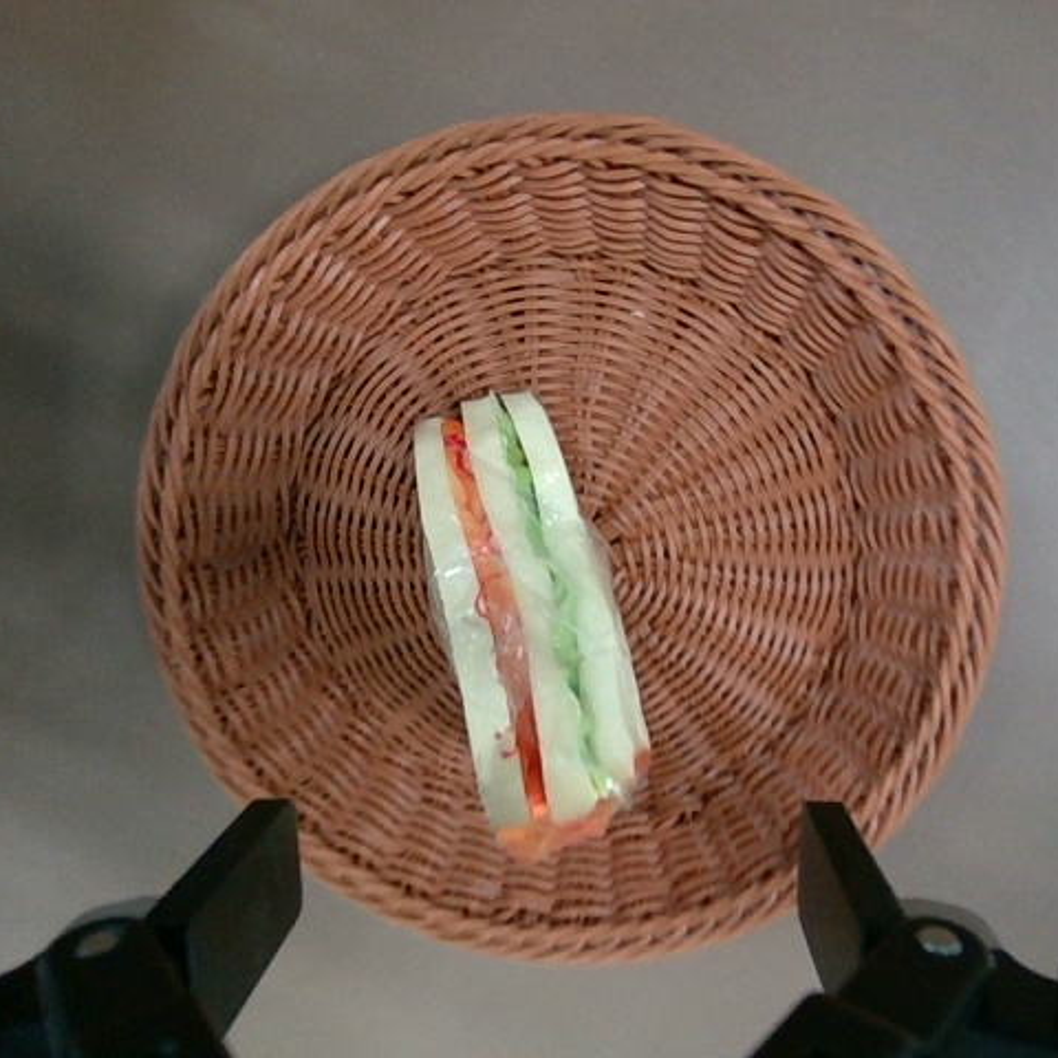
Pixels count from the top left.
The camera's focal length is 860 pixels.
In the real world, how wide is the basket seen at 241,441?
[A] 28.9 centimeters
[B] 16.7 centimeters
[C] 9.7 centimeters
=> A
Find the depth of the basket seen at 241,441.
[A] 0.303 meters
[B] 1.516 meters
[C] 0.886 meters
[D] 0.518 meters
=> A
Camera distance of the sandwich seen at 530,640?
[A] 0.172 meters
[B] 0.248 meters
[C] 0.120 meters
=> B
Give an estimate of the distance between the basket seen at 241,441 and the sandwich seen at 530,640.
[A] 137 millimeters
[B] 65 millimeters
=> A
